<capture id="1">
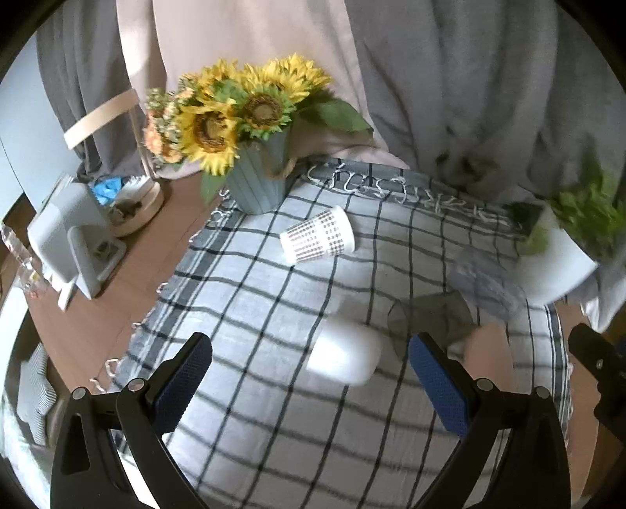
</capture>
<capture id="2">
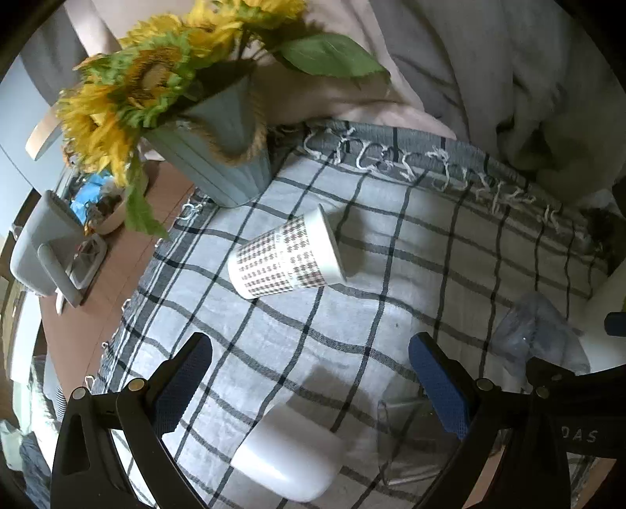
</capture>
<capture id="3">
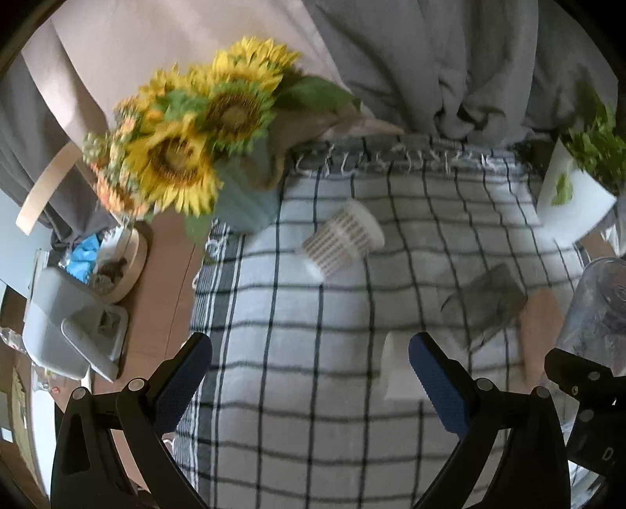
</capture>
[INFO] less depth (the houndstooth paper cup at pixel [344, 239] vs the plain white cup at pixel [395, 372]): plain white cup
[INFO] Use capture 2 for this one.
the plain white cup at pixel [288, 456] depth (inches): 5
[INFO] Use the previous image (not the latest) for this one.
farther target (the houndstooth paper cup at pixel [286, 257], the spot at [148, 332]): spot at [148, 332]
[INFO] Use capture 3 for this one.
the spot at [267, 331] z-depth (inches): 11
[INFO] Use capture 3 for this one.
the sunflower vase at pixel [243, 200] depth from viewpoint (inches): 12
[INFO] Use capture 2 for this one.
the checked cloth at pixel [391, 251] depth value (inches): 9
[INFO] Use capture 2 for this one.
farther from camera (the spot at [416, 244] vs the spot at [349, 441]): spot at [416, 244]
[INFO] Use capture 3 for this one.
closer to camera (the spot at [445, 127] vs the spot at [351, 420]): spot at [351, 420]
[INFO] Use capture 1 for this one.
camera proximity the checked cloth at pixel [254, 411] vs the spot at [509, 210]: checked cloth at pixel [254, 411]
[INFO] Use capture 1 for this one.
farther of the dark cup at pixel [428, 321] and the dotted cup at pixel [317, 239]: dotted cup
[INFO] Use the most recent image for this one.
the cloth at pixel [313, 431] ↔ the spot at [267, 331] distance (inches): 5
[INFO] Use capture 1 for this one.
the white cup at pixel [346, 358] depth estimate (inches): 9
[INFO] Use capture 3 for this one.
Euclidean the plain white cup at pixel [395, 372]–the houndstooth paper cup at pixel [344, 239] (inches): 6
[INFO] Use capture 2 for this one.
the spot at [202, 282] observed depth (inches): 10
